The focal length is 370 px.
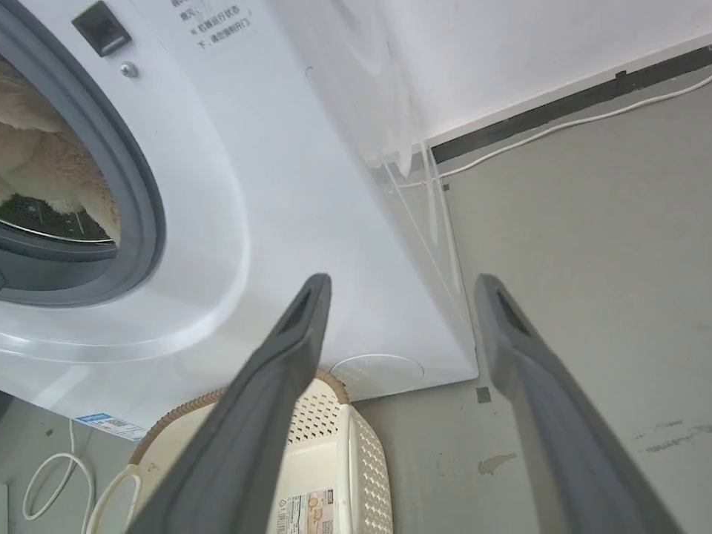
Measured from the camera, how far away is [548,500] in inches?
2.35

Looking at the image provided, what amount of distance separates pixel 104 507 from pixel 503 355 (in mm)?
513

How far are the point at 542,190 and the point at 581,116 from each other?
0.211 m

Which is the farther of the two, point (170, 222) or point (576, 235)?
point (576, 235)

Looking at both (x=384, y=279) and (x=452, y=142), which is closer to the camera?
(x=384, y=279)

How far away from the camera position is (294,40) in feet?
0.600

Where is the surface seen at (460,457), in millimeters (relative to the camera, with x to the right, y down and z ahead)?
(124, 228, 424)

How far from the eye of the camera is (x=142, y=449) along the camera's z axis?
0.461 metres

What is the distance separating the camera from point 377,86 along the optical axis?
36.5 centimetres

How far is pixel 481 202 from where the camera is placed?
0.677m

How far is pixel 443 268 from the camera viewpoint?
41.7 centimetres

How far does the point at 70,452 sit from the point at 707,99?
1394 mm

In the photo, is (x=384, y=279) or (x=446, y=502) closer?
(x=384, y=279)

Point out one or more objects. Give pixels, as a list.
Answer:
- white cord (587, 119)

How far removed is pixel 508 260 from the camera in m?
0.565

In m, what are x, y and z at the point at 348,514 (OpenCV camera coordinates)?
(-0.006, 0.196, 0.288)

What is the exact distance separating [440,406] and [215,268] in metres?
0.327

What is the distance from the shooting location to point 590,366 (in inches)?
16.36
